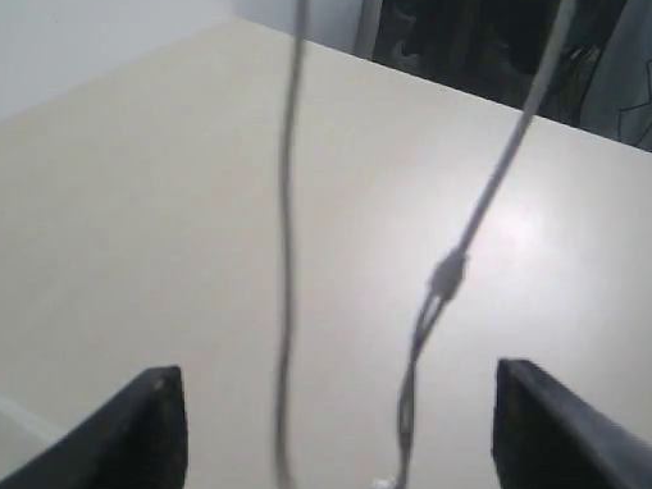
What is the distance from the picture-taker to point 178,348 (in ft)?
1.464

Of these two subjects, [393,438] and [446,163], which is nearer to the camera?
[393,438]

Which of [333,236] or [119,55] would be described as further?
[119,55]

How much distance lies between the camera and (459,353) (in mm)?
478

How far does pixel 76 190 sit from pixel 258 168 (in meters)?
0.171

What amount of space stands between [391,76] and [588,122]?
152.7 cm

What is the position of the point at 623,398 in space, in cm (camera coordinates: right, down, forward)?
(21.9, 11.4, 46.7)

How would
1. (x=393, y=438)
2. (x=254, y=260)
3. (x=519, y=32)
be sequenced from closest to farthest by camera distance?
(x=393, y=438) < (x=254, y=260) < (x=519, y=32)

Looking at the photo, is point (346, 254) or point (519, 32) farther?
point (519, 32)

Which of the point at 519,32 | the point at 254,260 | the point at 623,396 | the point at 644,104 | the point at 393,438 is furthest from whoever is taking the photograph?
the point at 519,32

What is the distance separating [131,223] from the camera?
1.783 feet

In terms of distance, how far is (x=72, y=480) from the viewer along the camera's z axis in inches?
3.10

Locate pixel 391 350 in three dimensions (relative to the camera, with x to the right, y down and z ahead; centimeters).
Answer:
(4.9, 7.9, 47.3)

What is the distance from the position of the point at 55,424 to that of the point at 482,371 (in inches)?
11.47

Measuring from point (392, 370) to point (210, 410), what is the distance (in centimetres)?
13.2

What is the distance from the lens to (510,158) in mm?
710

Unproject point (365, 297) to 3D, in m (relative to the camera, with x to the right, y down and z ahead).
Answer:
(0.032, 0.043, 0.513)

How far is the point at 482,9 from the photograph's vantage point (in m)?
2.291

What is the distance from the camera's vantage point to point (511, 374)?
0.108 metres

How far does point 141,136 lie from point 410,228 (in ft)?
0.960

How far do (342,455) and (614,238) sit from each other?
384mm

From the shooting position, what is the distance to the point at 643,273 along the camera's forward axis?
1.931ft

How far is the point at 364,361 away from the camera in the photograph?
460 mm
